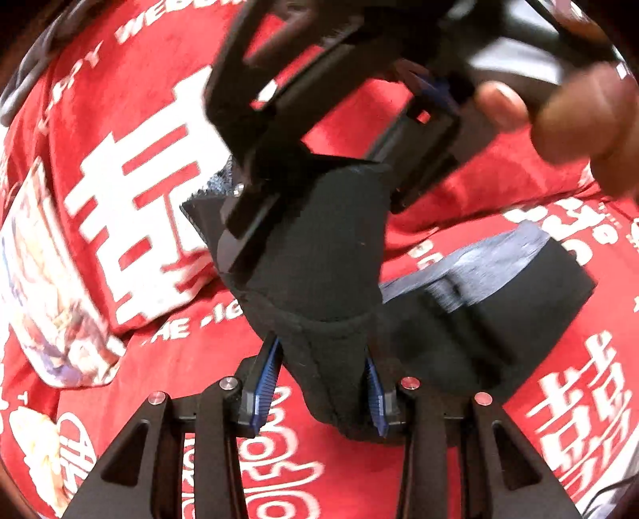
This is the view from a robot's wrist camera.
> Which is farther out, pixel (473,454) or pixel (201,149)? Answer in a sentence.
It would be pixel (201,149).
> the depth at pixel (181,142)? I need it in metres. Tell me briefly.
Approximately 0.223 m.
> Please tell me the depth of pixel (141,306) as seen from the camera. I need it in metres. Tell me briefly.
0.278 m or so.
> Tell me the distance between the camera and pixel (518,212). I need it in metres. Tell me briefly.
Roughly 0.341 m from the viewpoint.
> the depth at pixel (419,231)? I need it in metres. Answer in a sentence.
The depth is 0.348 m.
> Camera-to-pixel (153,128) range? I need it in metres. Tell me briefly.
Roughly 0.212 m from the viewpoint.
